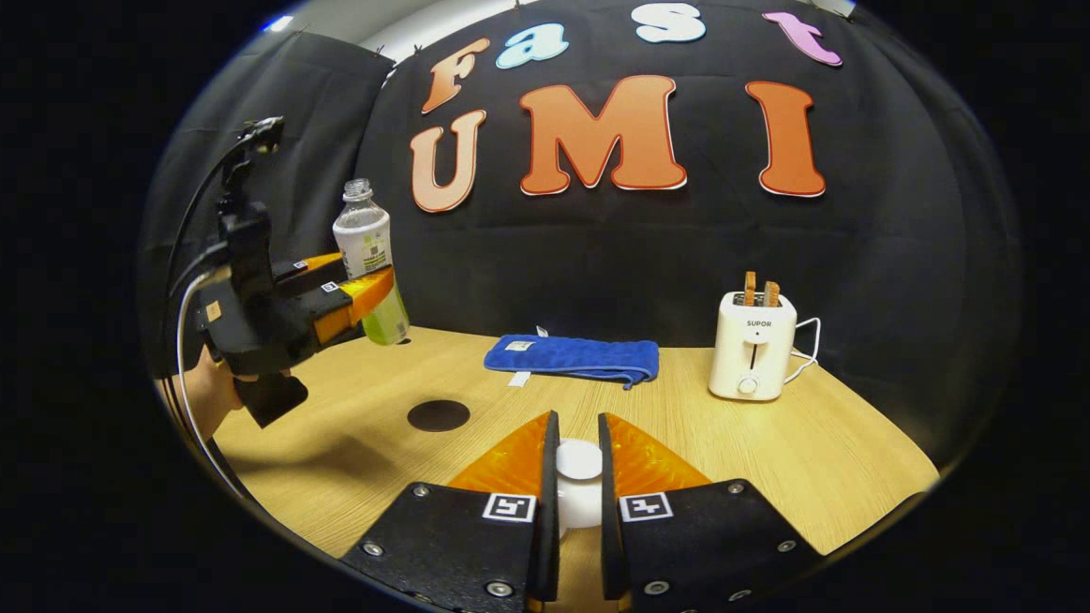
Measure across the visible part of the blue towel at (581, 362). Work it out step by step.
Physical span: about 34.1 cm
Opposite edges: (485, 357), (657, 366)
Apparent span = sqrt((657 - 485)^2 + (366 - 357)^2) = 172 px
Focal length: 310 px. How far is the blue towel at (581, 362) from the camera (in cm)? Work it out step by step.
Distance from the camera = focal length * physical span / apparent span = 310 * 34.1 / 172 = 61.5 cm
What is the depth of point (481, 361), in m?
0.617
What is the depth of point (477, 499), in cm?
6.8
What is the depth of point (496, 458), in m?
0.101
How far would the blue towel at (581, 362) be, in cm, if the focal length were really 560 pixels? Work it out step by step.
Distance from the camera = focal length * physical span / apparent span = 560 * 34.1 / 172 = 111.0 cm
